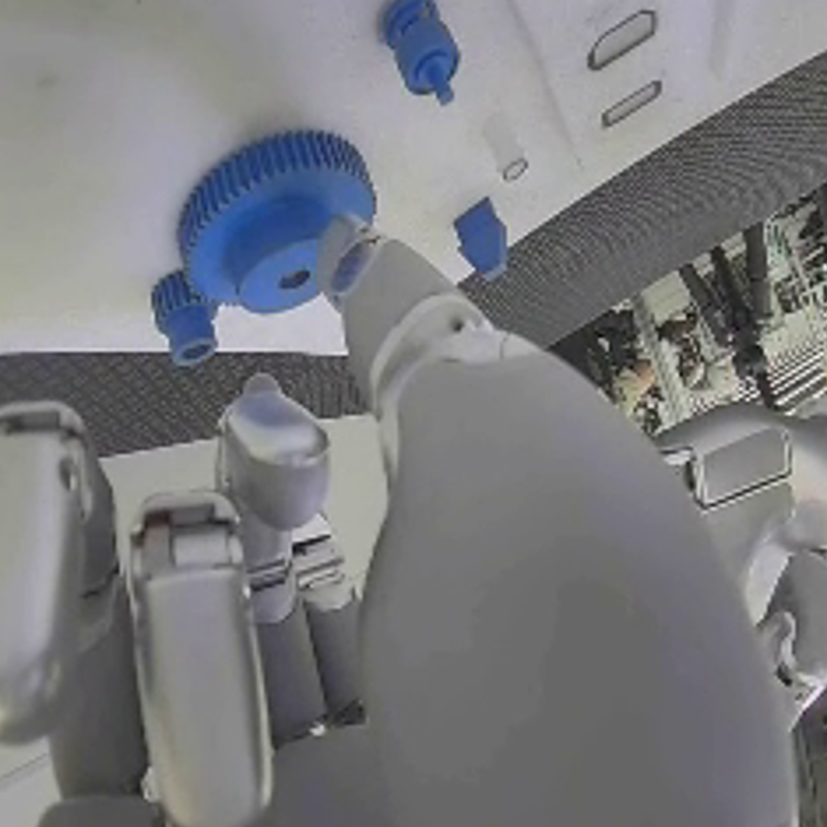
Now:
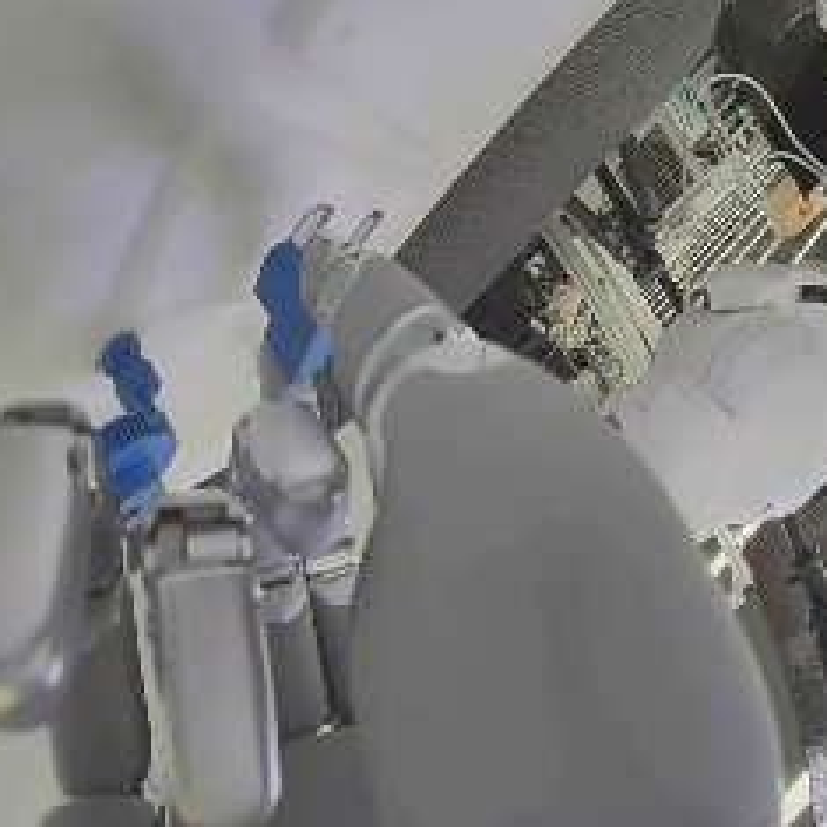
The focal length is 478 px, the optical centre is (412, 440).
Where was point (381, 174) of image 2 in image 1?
[678, 45]
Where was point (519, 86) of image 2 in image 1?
[774, 59]
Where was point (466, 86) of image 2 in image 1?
[763, 11]
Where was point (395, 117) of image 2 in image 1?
out of view
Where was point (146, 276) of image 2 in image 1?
out of view
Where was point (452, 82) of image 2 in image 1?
out of view
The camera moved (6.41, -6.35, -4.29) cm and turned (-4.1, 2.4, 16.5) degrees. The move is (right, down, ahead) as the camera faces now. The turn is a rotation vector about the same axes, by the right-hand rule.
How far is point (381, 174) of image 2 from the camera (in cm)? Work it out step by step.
Match in image 1: (678, 45)
Lens distortion: too large to triangulate
Estimated depth ≈ 17.0 cm
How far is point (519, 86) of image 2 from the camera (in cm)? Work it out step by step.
Match in image 1: (774, 59)
Lens distortion: too large to triangulate
Estimated depth ≈ 19.4 cm
